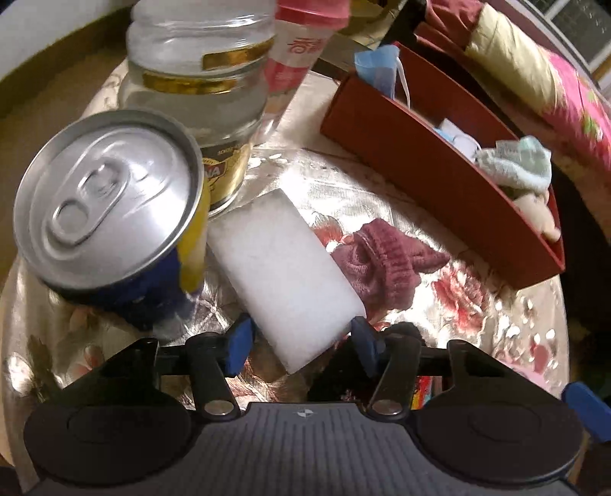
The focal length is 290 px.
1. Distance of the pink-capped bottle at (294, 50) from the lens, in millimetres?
roughly 127mm
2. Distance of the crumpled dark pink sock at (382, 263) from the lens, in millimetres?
roughly 164mm
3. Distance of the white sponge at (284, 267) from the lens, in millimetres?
roughly 151mm
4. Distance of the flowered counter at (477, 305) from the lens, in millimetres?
roughly 230mm
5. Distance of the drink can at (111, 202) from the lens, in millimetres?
roughly 53mm
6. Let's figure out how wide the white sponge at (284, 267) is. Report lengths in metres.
roughly 0.055m
